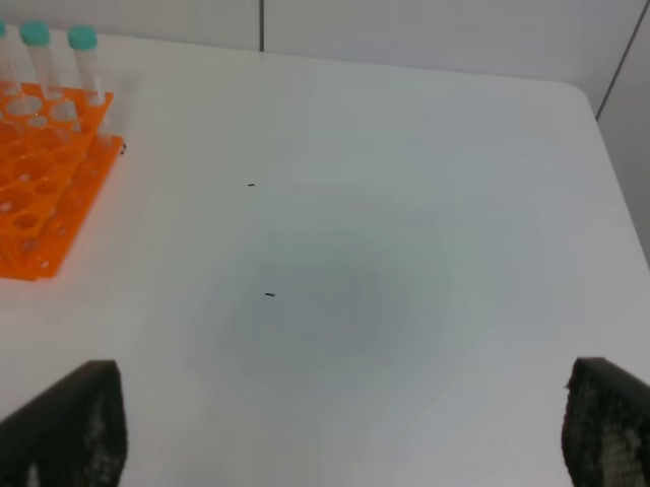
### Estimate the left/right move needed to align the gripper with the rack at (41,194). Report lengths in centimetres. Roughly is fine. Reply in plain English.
With respect to the gripper tips, the lateral displacement of the rack at (41,194) is 20cm to the left.

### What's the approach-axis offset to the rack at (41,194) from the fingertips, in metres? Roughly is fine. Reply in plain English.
Only counting the approach direction, the rack at (41,194) is forward of the fingertip plane by 0.35m.

